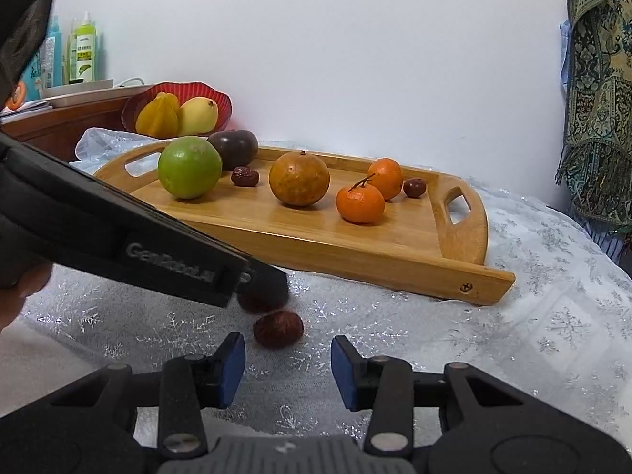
For the brown-orange fruit at pixel (300, 180) to end up at the red bowl at pixel (130, 109), does it shift right or left?
left

The brown-orange fruit at pixel (300, 180) doesn't move. Which way, right or left, does the green fruit at pixel (189, 163) need to travel in the image to reach it?
right

Against the red bowl at pixel (130, 109) as a reference, what is the depth of the brown-orange fruit at pixel (300, 180) relative to the camera? Answer farther or closer.
closer

If the red bowl at pixel (130, 109) stays put, does the green fruit at pixel (189, 163) need a nudge closer to the camera or farther from the camera to meet it?
farther

For grasp planning: is the width of the brown-orange fruit at pixel (300, 180) more than 70 mm? (Y/N)
N

Is the green fruit at pixel (189, 163) wider than 100 mm across? (Y/N)
N

